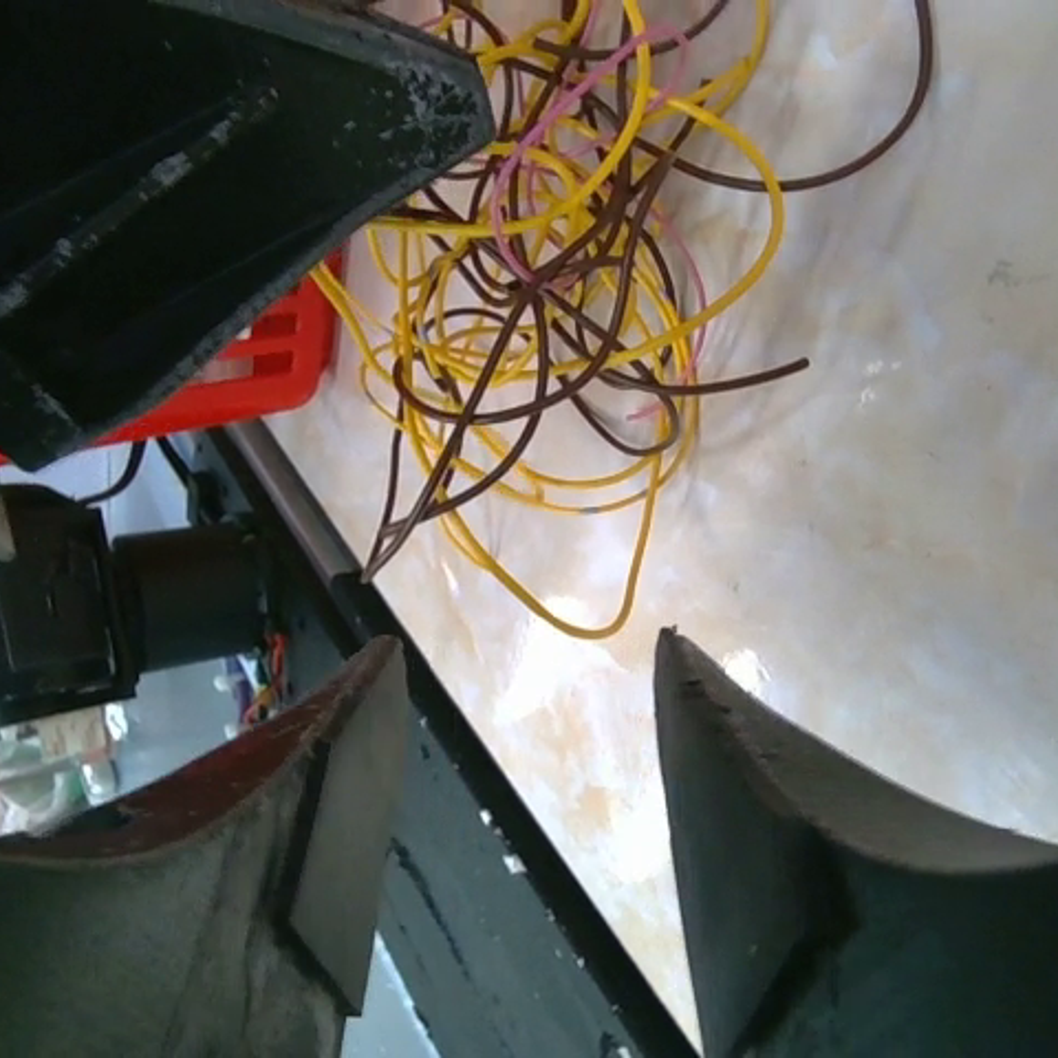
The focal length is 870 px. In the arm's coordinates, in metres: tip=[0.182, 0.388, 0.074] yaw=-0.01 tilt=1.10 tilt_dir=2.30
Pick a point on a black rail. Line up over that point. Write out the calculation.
Black rail: pixel (510, 838)
Where the gripper would land: (760, 604)
Offset right in the picture ~ -0.101 m
Offset up in the picture ~ -0.099 m
Picture right, in the arm's axes = (cos(yaw), sin(yaw)) = (cos(-0.01), sin(-0.01)) = (1.000, -0.010)
Picture up, in the arm's axes = (-sin(yaw), cos(yaw)) = (0.010, 1.000)
Move = offset right * picture right + offset up * picture up = -0.101 * (1.000, -0.010) + (-0.099) * (0.010, 1.000) = (-0.102, -0.098) m
Goal = tip + move = (0.182, 0.388) + (-0.102, -0.098) = (0.080, 0.290) m
Distance to move = sqrt((-0.102)**2 + (-0.098)**2) = 0.141 m
Already lined up (within 0.02 m)? 0.141 >= 0.02, so no
